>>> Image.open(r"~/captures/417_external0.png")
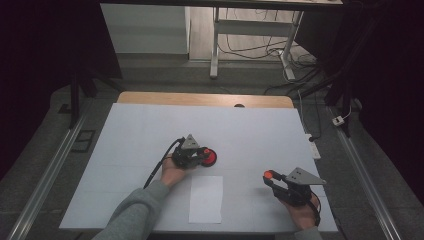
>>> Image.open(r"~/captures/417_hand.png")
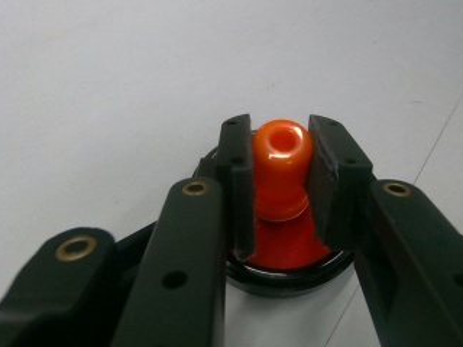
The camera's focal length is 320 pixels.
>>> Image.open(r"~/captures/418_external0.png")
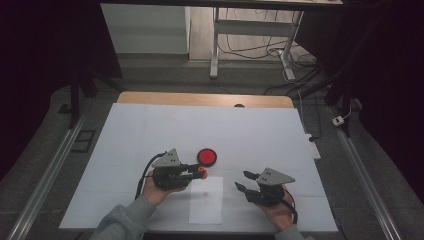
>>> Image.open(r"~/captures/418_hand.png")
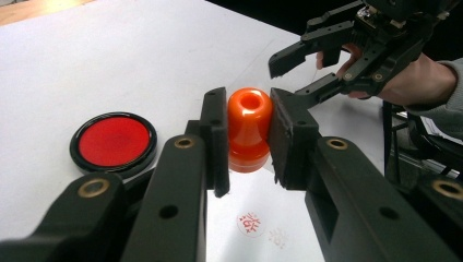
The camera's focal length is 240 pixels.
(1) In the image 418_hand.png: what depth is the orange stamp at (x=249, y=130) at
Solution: 10.4 cm
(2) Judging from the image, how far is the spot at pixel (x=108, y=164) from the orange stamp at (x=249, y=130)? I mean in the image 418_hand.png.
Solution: 13.5 cm
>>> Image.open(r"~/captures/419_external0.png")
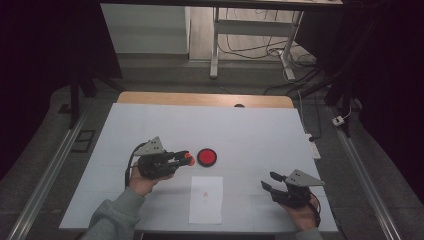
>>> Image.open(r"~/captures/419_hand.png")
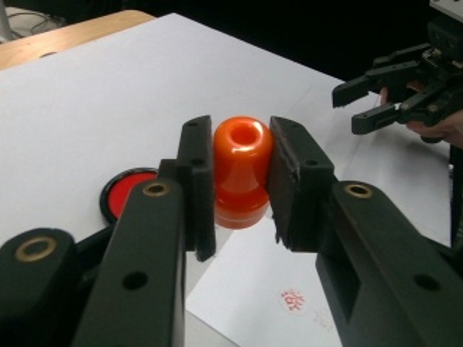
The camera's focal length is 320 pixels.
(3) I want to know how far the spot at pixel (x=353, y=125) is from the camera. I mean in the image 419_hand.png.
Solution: 30.9 cm
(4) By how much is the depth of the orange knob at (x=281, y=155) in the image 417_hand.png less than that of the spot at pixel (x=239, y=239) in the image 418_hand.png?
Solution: 8.5 cm
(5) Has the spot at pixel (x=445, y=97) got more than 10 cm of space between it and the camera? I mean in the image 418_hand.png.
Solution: yes
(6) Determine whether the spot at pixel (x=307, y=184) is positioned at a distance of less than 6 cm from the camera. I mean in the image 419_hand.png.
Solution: no
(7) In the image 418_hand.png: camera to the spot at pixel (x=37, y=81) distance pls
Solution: 24.9 cm
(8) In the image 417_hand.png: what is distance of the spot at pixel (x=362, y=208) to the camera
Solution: 7.3 cm
